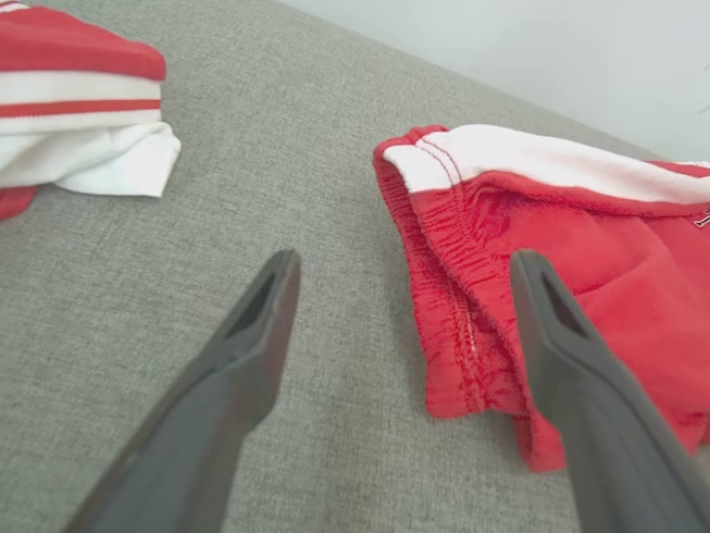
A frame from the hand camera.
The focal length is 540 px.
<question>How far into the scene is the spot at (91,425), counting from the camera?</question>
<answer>~13.8 centimetres</answer>
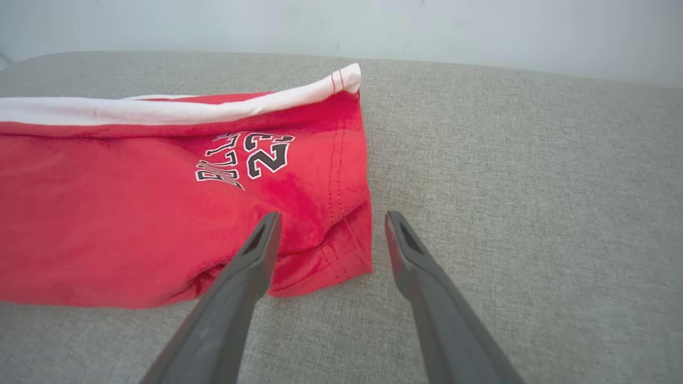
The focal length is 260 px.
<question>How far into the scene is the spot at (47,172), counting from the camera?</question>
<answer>~14.9 centimetres</answer>
